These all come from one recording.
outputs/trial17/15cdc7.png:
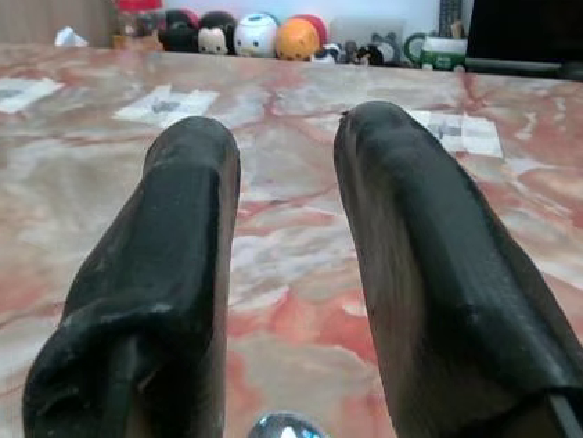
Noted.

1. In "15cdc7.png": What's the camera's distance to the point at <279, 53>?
Around 126.0 cm.
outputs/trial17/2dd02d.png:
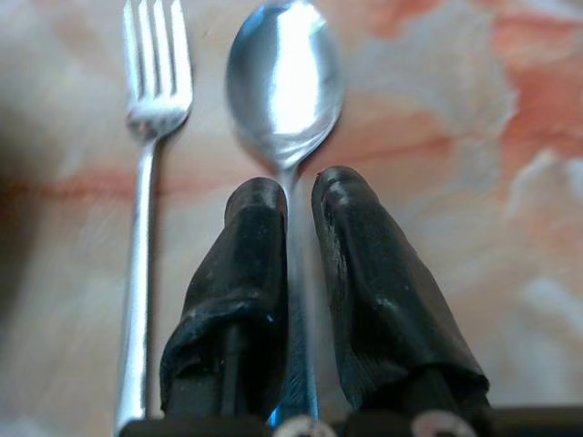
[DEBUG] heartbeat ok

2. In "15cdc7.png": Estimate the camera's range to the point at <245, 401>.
27.4 cm or so.
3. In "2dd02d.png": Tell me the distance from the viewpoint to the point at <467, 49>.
It's 14.2 cm away.
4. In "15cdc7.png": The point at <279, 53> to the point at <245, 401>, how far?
Just about 109.0 cm.
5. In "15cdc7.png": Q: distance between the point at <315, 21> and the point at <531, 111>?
Looks like 75.5 cm.
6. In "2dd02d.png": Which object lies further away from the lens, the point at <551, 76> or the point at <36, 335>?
The point at <551, 76> is farther.
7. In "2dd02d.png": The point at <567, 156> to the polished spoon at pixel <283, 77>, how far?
I'd say 10.1 cm.
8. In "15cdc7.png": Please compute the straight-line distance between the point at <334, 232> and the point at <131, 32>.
Straight line: 108.1 cm.
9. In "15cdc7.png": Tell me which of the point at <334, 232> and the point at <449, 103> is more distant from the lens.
Looks like the point at <449, 103>.
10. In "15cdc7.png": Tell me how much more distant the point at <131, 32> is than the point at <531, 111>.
That's about 68.3 cm.
